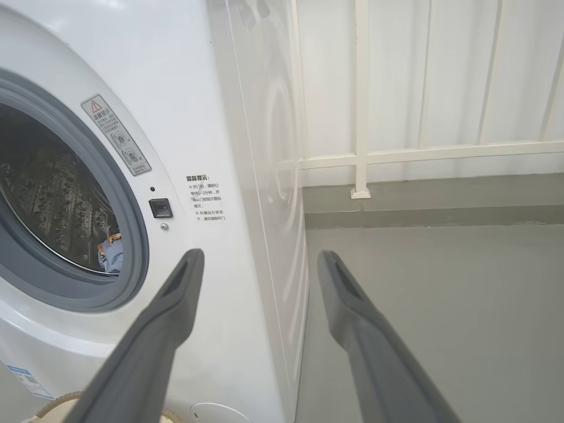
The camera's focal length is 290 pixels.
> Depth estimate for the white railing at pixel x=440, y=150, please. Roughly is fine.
1.12 m
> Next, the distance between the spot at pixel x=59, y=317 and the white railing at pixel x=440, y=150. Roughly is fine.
1.22 m
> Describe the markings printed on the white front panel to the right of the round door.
There are several lines of small dark printed text in Chinese characters.
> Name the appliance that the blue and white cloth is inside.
The washing machine.
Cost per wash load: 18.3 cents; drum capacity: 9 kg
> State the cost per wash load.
The cost per wash load is 18.3 cents.
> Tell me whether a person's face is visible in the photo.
No, none is visible.
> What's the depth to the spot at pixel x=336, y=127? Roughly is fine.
1.18 m
